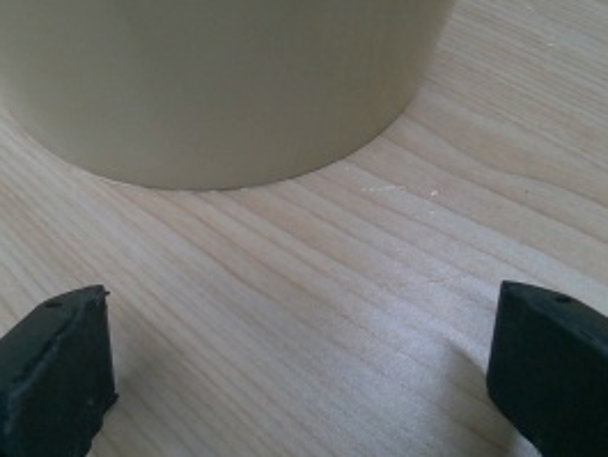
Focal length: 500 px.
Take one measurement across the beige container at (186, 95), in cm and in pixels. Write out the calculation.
Actual size ≈ 10.4 cm
Edges: (1, 94), (411, 94)
Size in pixels = 411 − 1 = 410 px
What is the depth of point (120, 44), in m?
0.090
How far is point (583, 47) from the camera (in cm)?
15.3
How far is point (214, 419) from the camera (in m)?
0.098
